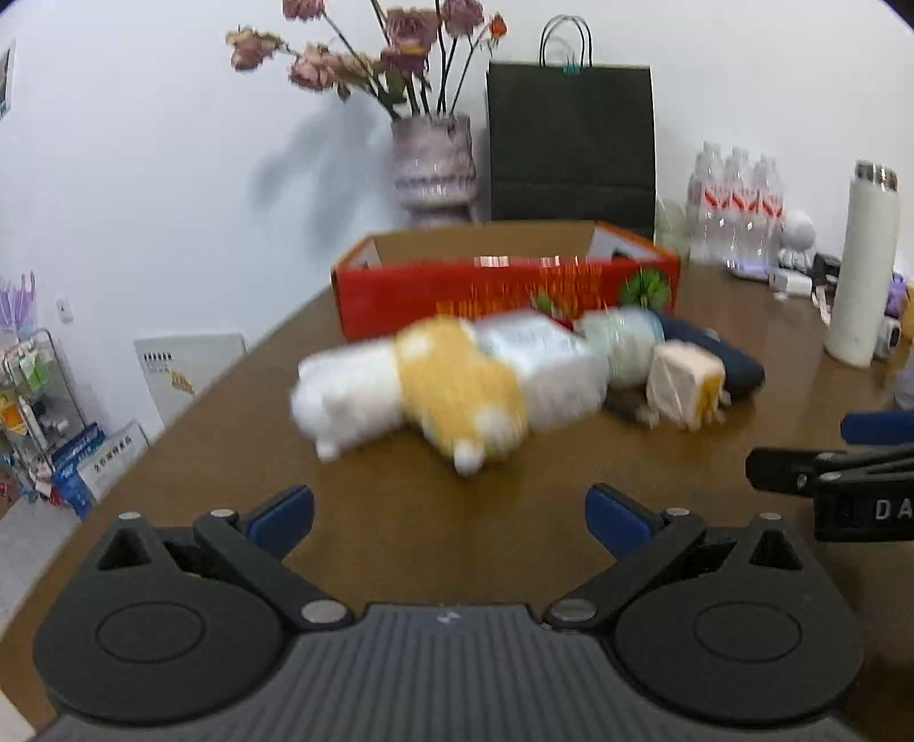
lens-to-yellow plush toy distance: 21.1 cm.
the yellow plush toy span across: 5.1 cm.
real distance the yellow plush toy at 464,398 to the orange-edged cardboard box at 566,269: 20.0 cm.
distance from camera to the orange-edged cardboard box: 35.3 cm.
